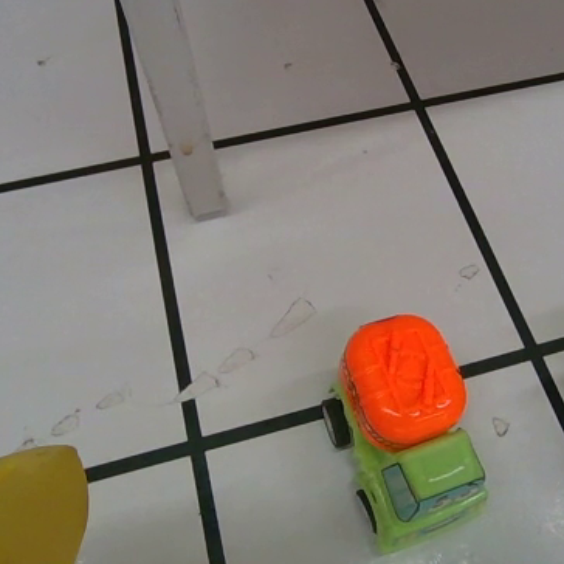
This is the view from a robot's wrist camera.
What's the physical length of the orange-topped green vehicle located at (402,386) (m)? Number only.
0.052

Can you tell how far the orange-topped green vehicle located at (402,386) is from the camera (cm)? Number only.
13.9

